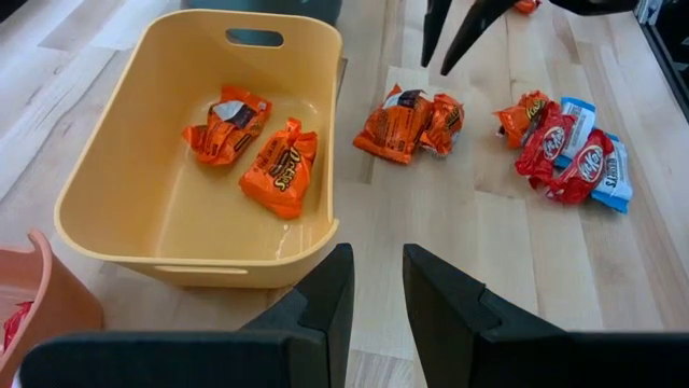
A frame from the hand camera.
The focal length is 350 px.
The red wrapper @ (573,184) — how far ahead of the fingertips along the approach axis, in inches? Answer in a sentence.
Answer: The axial distance from the jaws to the red wrapper @ (573,184) is 6.8in.
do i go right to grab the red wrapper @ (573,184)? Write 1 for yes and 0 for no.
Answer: 1
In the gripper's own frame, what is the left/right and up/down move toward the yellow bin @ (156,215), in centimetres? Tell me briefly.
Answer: Move the gripper 14.9cm left and 4.3cm down.
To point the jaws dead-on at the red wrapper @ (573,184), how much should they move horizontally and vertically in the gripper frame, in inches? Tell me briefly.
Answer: Go 6.8in right and 1.2in down.
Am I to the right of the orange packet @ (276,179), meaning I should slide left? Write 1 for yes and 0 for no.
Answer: 1
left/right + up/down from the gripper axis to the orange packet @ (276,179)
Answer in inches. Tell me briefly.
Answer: Move 2.5in left and 0.8in down.
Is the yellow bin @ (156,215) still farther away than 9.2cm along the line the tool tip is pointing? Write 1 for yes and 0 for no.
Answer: 1
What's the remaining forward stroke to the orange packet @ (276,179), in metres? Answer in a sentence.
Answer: Along where the gripper points, the separation between its tips and the orange packet @ (276,179) is 0.150m.
